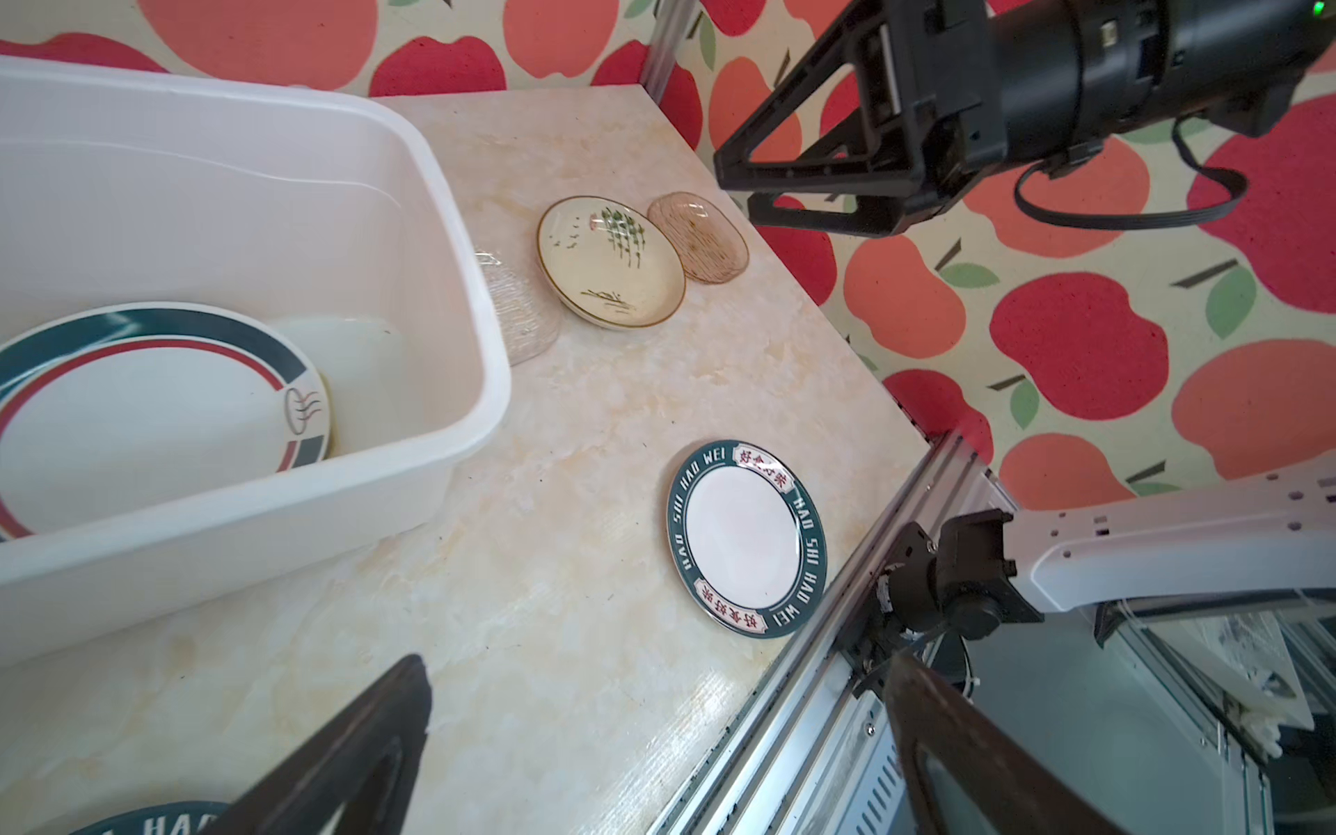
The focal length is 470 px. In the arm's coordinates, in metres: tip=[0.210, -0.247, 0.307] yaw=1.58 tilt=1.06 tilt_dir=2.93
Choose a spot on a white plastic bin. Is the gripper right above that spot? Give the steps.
White plastic bin: pixel (248, 198)
Where the gripper would land: (497, 706)
Gap right in the picture ≈ -0.209 m
Gap up in the picture ≈ 0.256 m
Picture right, in the arm's axes = (cos(yaw), sin(yaw)) = (cos(1.58), sin(1.58)) = (-0.009, 1.000)
Picture up, in the arm's axes = (-sin(yaw), cos(yaw)) = (-1.000, -0.009)
Move = gap right × picture right + gap up × picture up = -0.209 × (-0.009, 1.000) + 0.256 × (-1.000, -0.009) = (-0.254, -0.211) m
Goal = tip + move = (0.210, -0.247) + (-0.254, -0.211) = (-0.044, -0.458) m
Distance to move = √((-0.254)² + (-0.211)²) = 0.330 m
Lined up (within 0.02 m)? 0.330 ≥ 0.02, so no
